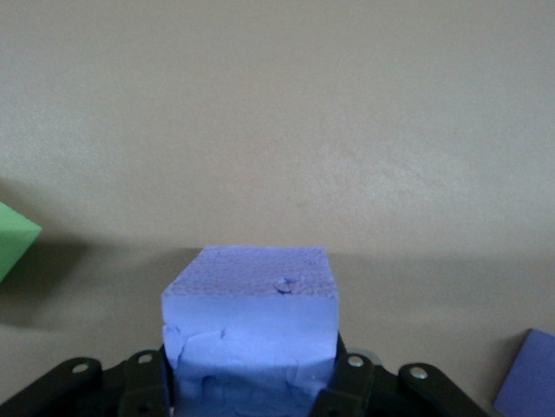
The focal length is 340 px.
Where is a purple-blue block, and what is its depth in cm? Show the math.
Pixel: (251, 312)
Edge pixels: (163, 331), (337, 331)
Apparent size = 337 - 163 = 174 px
True size ~ 5.7 cm
Depth = focal length * true size / apparent size = 340 * 5.7 / 174 = 11.1 cm
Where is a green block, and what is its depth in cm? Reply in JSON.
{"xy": [20, 232], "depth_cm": 16.9}
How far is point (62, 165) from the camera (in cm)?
18.7
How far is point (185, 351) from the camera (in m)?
0.112
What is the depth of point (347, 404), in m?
0.086
